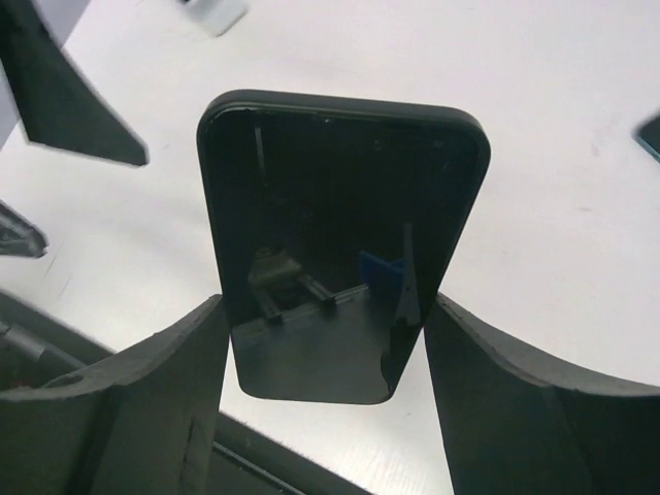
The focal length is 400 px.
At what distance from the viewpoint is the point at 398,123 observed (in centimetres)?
9.1

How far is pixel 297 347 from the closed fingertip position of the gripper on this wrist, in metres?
0.023

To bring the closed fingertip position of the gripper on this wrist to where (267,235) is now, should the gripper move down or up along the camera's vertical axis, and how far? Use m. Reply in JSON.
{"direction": "up", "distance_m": 0.023}

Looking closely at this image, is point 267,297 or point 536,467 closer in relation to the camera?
point 536,467

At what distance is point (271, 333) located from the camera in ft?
0.491

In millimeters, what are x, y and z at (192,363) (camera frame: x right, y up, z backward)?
(-36, -29, -104)

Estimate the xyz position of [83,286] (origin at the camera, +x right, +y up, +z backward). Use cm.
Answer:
(-32.6, -4.3, -52.3)

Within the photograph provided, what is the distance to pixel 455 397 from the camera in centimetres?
11.0

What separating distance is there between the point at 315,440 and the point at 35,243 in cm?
33.4

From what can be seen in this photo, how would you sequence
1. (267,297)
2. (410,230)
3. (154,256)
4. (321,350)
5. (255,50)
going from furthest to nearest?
(255,50) → (154,256) → (321,350) → (267,297) → (410,230)

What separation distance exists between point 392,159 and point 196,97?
0.546 meters

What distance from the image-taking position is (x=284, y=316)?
142 mm

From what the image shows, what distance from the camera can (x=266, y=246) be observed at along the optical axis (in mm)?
119

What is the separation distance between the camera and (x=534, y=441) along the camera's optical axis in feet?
0.220

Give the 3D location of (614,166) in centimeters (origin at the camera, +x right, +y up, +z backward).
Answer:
(29.6, 9.1, -41.7)

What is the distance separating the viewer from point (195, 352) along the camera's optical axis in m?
0.106

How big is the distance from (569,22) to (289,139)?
1.755 ft

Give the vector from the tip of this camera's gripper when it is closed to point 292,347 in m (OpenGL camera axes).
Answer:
(-0.014, -0.019, -0.006)

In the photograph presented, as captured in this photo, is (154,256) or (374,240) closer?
(374,240)

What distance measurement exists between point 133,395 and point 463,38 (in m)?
0.551

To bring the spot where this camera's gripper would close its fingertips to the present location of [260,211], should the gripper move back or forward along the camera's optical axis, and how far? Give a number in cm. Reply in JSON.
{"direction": "back", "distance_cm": 3.9}

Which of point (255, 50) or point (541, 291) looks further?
point (255, 50)

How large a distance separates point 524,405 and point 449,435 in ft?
0.174

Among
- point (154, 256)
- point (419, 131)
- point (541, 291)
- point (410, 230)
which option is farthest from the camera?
point (154, 256)

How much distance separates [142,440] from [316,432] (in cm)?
36.7

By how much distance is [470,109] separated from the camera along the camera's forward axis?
0.468 m

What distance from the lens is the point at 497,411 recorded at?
0.082m
